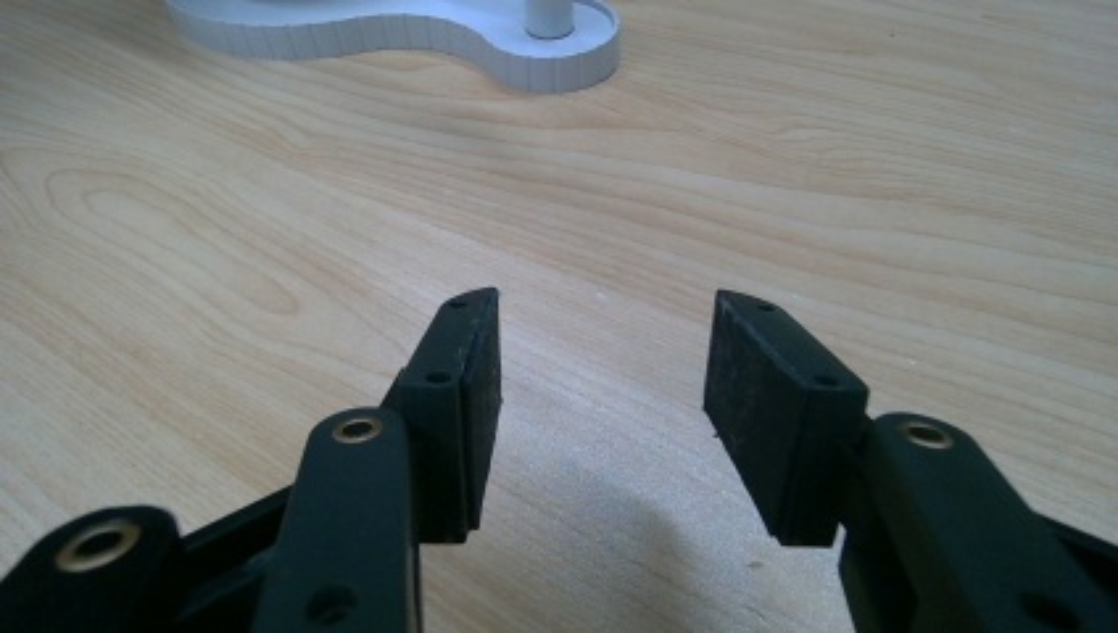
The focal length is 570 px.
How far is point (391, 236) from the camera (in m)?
0.179
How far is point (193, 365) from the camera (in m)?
0.149
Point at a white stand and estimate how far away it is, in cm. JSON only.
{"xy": [528, 40], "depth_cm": 22.7}
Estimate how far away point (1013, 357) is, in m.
0.147
